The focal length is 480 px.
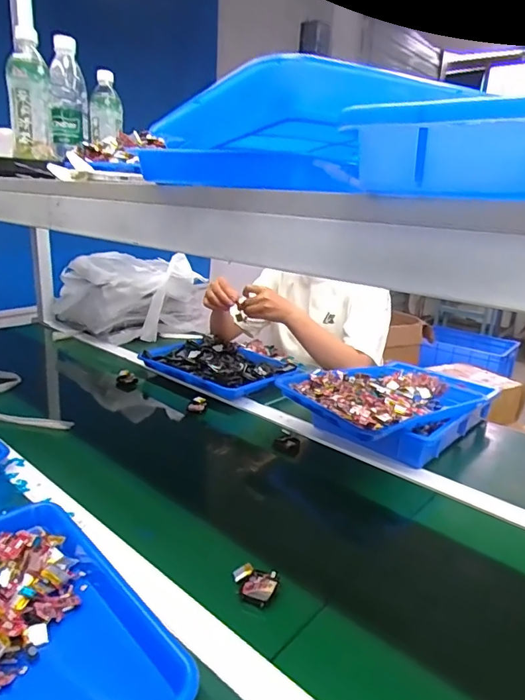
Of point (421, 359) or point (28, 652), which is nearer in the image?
point (28, 652)

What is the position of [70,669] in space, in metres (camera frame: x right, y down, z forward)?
(-0.168, 0.281, 0.426)

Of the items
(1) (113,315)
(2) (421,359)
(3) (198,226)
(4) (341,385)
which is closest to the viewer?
(3) (198,226)

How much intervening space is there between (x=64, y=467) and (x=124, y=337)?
1.614 feet

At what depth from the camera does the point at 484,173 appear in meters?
0.244

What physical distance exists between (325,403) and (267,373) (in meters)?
0.262

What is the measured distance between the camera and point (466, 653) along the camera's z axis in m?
1.033

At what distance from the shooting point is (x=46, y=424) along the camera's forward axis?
888 millimetres

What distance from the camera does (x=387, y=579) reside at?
1126 mm

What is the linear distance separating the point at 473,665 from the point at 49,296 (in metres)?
1.409

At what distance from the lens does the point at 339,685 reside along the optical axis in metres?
0.461

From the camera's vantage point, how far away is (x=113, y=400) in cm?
132.6

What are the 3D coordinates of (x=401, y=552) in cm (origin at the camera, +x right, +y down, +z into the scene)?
(32.2, 47.1, 112.5)

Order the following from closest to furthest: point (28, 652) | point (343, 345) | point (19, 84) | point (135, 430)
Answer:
point (28, 652) < point (19, 84) < point (343, 345) < point (135, 430)

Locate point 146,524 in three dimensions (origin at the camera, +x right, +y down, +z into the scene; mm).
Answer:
(-422, 639, 1769)

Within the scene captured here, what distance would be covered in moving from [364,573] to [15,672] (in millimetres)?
883

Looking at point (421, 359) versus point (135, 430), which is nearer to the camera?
point (135, 430)

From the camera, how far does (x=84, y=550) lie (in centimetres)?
56.3

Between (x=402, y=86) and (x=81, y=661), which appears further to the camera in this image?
(x=81, y=661)

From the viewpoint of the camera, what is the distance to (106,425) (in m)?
1.515

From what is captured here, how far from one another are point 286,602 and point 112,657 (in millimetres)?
178

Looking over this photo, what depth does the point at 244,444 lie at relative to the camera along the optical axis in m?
1.154

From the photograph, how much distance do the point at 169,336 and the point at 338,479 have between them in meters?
0.648
